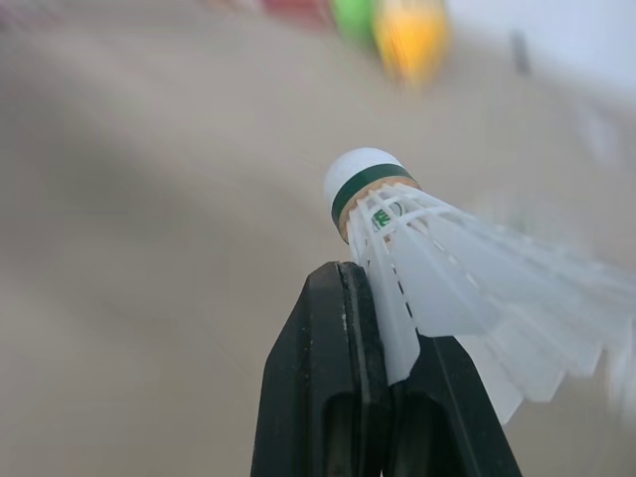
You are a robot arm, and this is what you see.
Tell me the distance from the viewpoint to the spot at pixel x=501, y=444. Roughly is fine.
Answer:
5 cm
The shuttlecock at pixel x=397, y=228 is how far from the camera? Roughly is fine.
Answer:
9 cm
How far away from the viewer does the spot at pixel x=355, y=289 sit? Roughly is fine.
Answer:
7 cm
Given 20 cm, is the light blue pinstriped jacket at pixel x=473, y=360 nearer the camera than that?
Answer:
I don't see any light blue pinstriped jacket in this image.
